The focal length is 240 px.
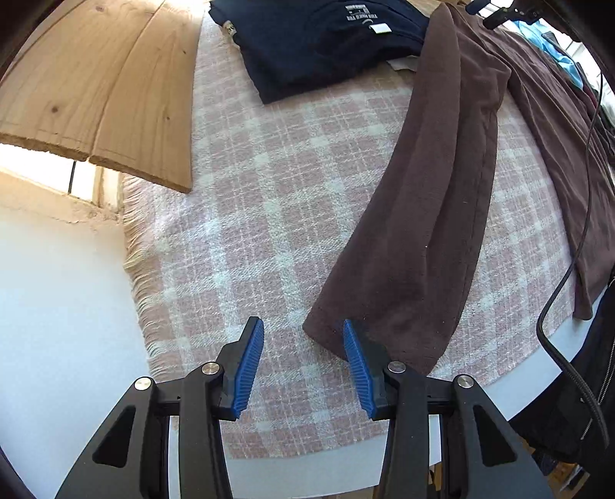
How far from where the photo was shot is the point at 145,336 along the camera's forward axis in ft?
0.518

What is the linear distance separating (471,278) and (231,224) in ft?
0.589

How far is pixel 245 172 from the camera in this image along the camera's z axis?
0.552 feet

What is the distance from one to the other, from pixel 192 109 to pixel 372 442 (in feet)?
1.123

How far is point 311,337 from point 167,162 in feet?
0.532

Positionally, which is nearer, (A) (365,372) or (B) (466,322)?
(A) (365,372)

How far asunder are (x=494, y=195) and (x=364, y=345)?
0.570ft

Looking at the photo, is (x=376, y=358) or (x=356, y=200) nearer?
(x=376, y=358)

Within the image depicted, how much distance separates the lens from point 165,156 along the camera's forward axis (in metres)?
0.143

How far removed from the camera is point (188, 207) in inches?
6.69

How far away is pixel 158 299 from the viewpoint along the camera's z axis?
16.5 cm

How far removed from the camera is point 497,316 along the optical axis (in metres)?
0.140

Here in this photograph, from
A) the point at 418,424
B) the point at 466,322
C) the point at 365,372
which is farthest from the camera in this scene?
the point at 466,322

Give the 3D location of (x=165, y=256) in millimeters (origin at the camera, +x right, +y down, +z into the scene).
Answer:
(-112, -3, 168)

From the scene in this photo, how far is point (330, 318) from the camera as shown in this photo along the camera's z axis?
145 millimetres

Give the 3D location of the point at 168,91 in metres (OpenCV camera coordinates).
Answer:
(-0.124, -0.154, 0.147)

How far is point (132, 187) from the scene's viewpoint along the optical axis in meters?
0.176

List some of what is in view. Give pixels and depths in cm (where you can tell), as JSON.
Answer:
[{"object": "brown garment", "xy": [430, 215], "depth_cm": 13.7}, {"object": "black cable", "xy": [560, 286]}]
